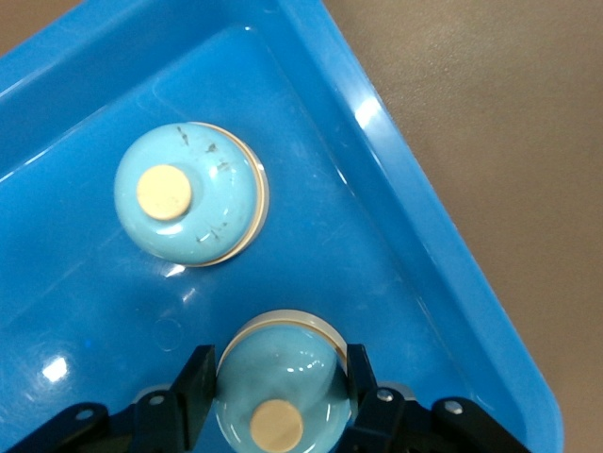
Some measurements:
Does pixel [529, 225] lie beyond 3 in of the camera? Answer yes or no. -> yes
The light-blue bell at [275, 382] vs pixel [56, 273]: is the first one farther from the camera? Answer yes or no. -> no
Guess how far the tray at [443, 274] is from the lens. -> 0.143 m
